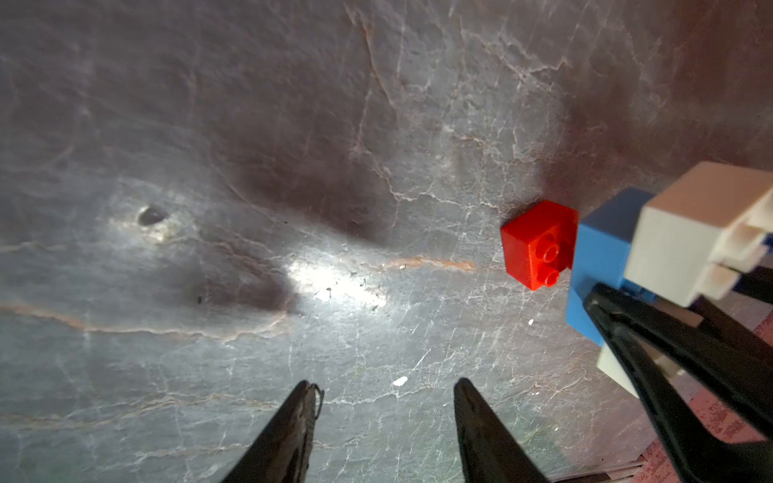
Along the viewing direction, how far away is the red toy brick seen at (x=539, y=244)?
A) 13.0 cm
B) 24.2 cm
A
